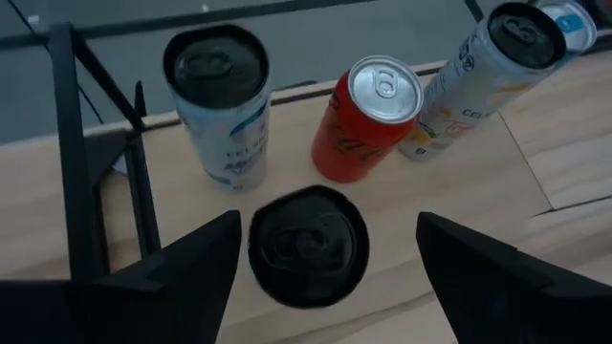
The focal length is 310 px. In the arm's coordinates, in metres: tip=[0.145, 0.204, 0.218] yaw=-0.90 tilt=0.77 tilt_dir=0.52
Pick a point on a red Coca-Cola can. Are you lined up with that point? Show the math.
Red Coca-Cola can: at (373, 110)
Going straight down, the gripper lands at: (287, 282)
Error right in the picture ≈ 0.041 m
Error up in the picture ≈ 0.094 m
Picture right, in the arm's axes = (cos(yaw), sin(yaw)) = (cos(-0.90), sin(-0.90)) = (0.622, -0.783)
Picture up, in the arm's axes = (-sin(yaw), cos(yaw)) = (0.783, 0.622)
Move = error right × picture right + error up × picture up = 0.041 × (0.622, -0.783) + 0.094 × (0.783, 0.622) = (0.099, 0.026) m
Target = tip + move = (0.145, 0.204) + (0.099, 0.026) = (0.244, 0.230) m
Length of the move = √(0.099² + 0.026²) = 0.102 m
Lined up (within 0.02 m)? 0.102 ≥ 0.02, so no
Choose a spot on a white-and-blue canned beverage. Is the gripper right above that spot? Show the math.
White-and-blue canned beverage: at (215, 57)
Going straight down, the gripper lands at: (287, 282)
Error right in the picture ≈ -0.056 m
Error up in the picture ≈ 0.095 m
Picture right, in the arm's axes = (cos(yaw), sin(yaw)) = (cos(-0.90), sin(-0.90)) = (0.622, -0.783)
Picture up, in the arm's axes = (-sin(yaw), cos(yaw)) = (0.783, 0.622)
Move = error right × picture right + error up × picture up = -0.056 × (0.622, -0.783) + 0.095 × (0.783, 0.622) = (0.040, 0.103) m
Target = tip + move = (0.145, 0.204) + (0.040, 0.103) = (0.185, 0.307) m
Length of the move = √(0.040² + 0.103²) = 0.110 m
Lined up (within 0.02 m)? 0.110 ≥ 0.02, so no
